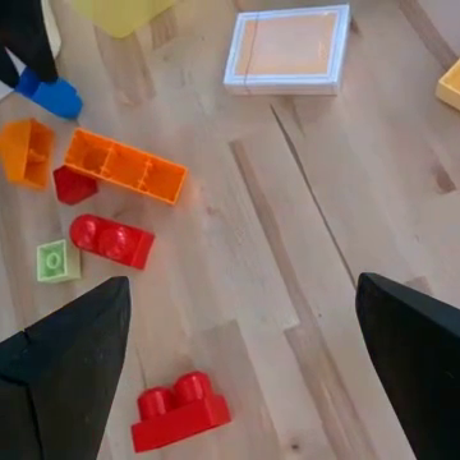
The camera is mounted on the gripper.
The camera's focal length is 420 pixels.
### Counting everything to the gripper's left as seen by the camera, is the pink card pack one of the things counted?
No

### If someone named the wrong side of the red block seen at (179,412) for the pink card pack from the camera's view, which side would the error say: left or right?
Left

### If this photo were flipped upside down, would the red block seen at (179,412) appear above the pink card pack?
Yes

